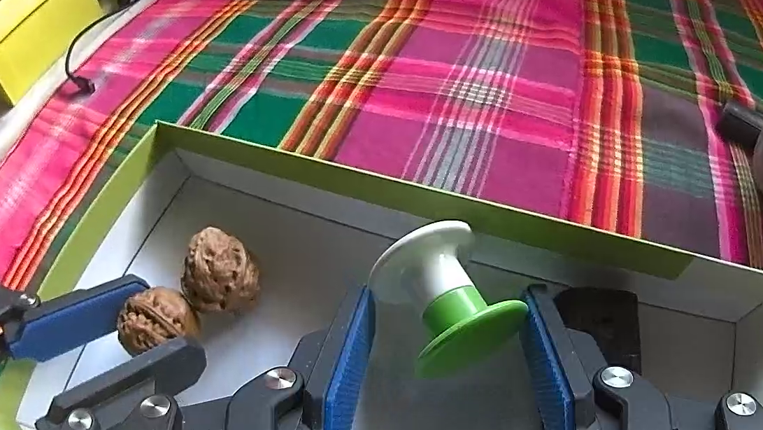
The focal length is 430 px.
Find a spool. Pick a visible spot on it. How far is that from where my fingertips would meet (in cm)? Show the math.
Where the fingertips would meet: pixel (445, 306), depth: about 12.9 cm
Spool: pixel (419, 272), depth: about 11.1 cm
Ahead = object depth - fingertip depth = 11.1 - 12.9 = -1.8 cm
Right of the fingertips: about -0.7 cm
Down from the fingertips: about -1.4 cm
Total distance = sqrt(ahead^2 + right^2 + down^2) = sqrt((-1.8)^2 + (-0.7)^2 + (-1.4)^2) = 2.4 cm
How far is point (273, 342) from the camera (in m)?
0.130
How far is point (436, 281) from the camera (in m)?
0.108
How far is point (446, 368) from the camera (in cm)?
10.6
